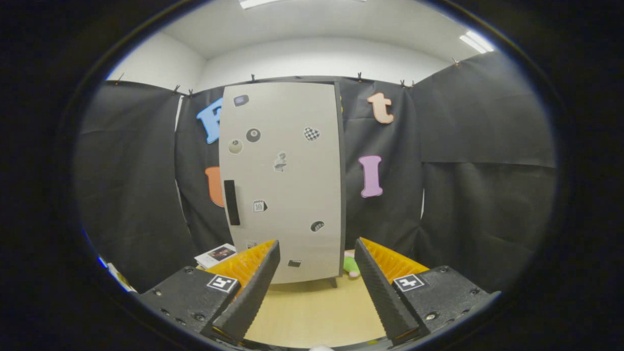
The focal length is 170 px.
How far away from the viewer does the dark vertical handle at (230, 202) sit?
417 millimeters

Give the depth of the tall pale shoe cabinet at (283, 181) relative to the camera.
439 millimeters

Compute the depth of point (398, 244) in camera coordinates.
1019 millimeters

